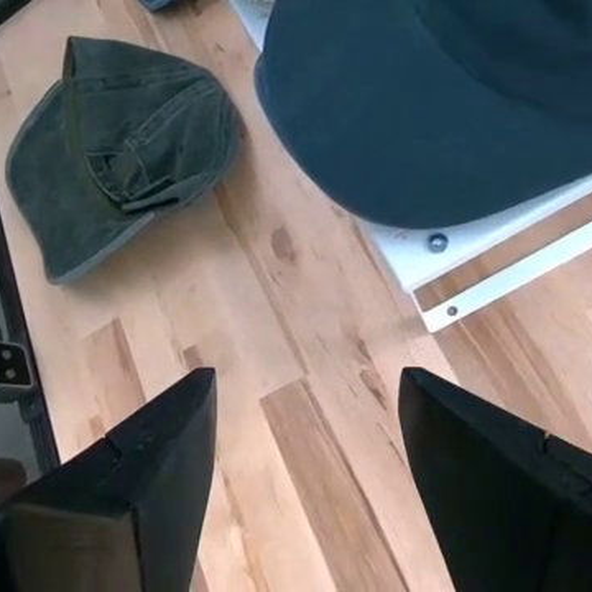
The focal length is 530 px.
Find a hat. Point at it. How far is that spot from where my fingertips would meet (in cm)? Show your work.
Where the fingertips would meet: at (316, 387), depth ≈ 10.9 cm
Hat: at (125, 147), depth ≈ 48.0 cm
Forward = object depth − fingertip depth = 48.0 − 10.9 = 37.1 cm
Right of the fingertips ≈ -13.6 cm
Down from the fingertips ≈ -15.3 cm
Straight-line distance = √(forward² + right² + down²) = √(37.1² + (-13.6)² + (-15.3)²) = 42.4 cm
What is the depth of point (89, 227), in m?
0.483
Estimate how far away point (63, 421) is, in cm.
45.5
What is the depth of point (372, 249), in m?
0.393
